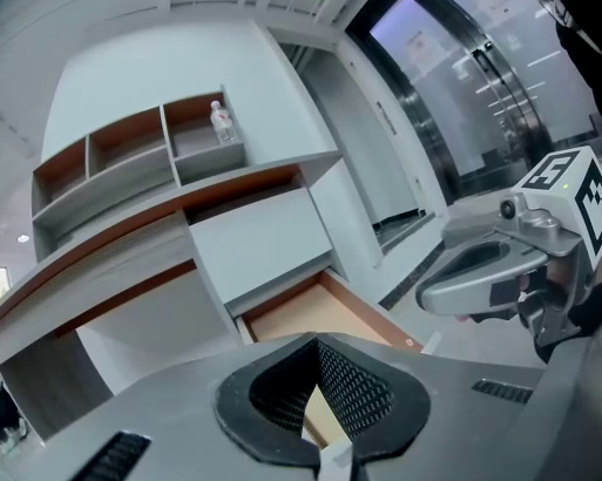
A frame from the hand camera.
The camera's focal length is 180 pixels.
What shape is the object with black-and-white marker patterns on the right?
A cube
How far does the camera sit from the open drawer at pixel column 315, row 312?
Looks like 32.1cm.
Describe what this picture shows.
A wide-angle view past a gripper's dark jaws shows a desk with shelves and a pulled-out drawer, with a second handheld gripper device on the right and glass doors behind.
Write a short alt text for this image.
Gripper facing a desk with an open drawer
